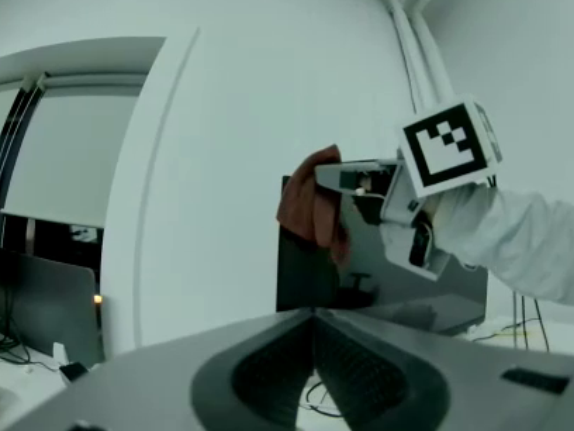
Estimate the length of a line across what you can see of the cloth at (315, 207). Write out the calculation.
True span: about 8.2 cm
Edges: (278, 211), (338, 205)
Span in the image = sqrt((338 - 278)^2 + (211 - 205)^2) = 60 px
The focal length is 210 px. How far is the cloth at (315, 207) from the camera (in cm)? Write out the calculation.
Depth = focal length * true span / span in the image = 210 * 8.2 / 60 = 28.7 cm
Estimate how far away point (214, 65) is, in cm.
61.7
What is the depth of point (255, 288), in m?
0.55
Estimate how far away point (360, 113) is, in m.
0.79
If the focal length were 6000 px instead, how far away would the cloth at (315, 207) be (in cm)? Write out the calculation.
Depth = focal length * true span / span in the image = 6000 * 8.2 / 60 = 820.0 cm
